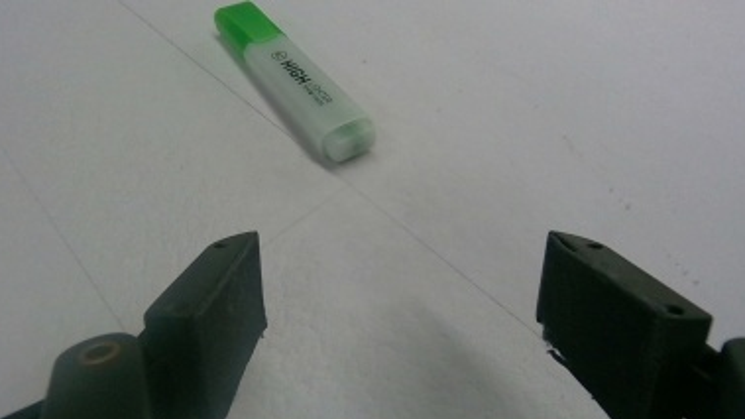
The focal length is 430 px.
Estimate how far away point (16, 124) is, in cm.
18.8
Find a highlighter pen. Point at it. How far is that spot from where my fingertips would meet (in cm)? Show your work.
Where the fingertips would meet: at (396, 260), depth ≈ 11.2 cm
Highlighter pen: at (327, 119), depth ≈ 17.1 cm
Ahead = object depth − fingertip depth = 17.1 − 11.2 = 5.9 cm
Right of the fingertips ≈ -2.3 cm
Down from the fingertips ≈ -5.3 cm
Distance = √(ahead² + right² + down²) = √(5.9² + (-2.3)² + (-5.3)²) = 8.3 cm
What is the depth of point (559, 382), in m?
0.130
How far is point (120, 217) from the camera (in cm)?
16.1
